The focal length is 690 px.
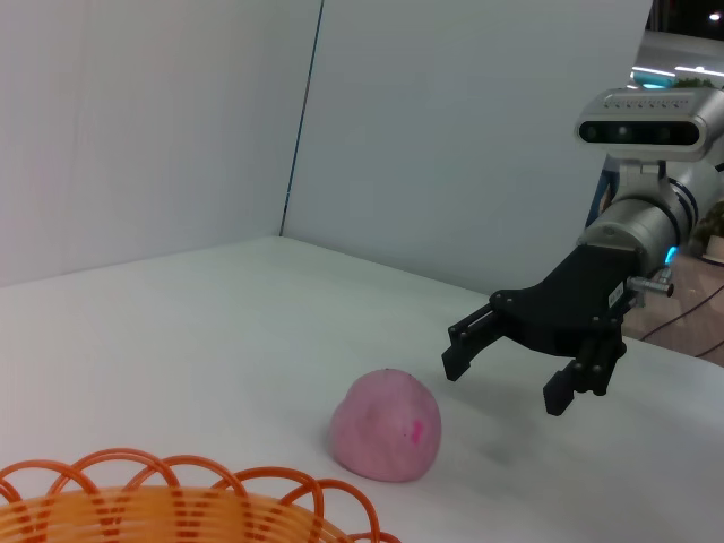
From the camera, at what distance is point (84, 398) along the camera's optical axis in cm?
41.5

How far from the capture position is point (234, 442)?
398mm

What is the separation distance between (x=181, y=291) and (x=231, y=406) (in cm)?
22.6

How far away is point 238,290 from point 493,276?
354mm

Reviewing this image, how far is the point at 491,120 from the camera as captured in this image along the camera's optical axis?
0.84 meters

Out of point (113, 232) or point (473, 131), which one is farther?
point (473, 131)

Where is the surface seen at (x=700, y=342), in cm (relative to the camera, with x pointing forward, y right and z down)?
(276.7, 137.5, 26.8)

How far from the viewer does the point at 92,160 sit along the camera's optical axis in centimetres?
59.7

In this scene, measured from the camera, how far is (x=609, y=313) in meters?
0.39

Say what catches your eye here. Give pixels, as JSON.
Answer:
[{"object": "basket", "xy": [170, 516]}]

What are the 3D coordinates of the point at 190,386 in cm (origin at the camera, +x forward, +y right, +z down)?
(45.6, -10.8, 7.4)

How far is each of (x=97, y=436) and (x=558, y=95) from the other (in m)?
0.65

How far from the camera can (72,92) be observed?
55.7 centimetres

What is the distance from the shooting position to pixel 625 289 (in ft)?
1.36

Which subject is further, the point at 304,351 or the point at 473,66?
the point at 473,66

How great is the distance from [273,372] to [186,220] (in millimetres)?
303

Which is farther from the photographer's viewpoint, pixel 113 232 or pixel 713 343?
pixel 713 343

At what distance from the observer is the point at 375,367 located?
1.807ft
